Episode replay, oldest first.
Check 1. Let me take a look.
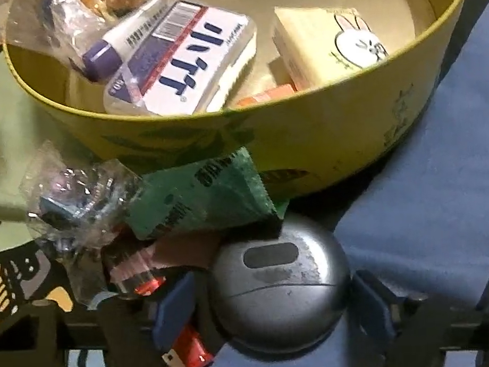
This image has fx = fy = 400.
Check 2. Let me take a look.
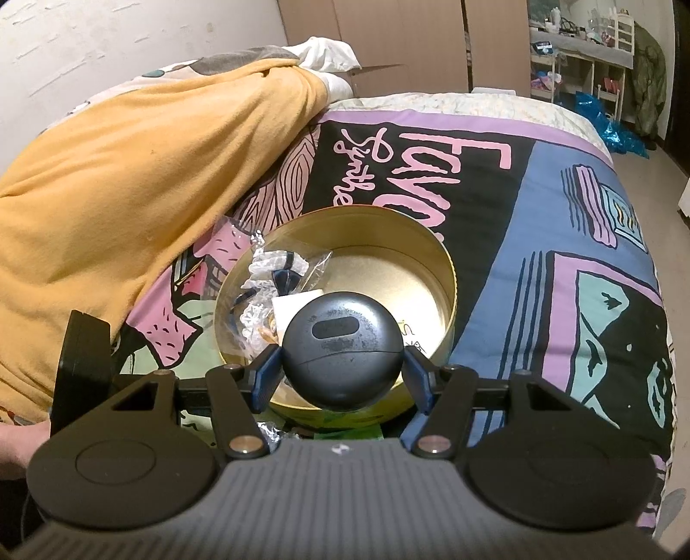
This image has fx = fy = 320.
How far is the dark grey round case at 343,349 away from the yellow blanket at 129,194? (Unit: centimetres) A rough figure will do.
50 cm.

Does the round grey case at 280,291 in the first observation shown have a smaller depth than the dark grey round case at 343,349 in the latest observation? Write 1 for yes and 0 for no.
0

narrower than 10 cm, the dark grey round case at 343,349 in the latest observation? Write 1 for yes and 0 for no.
1

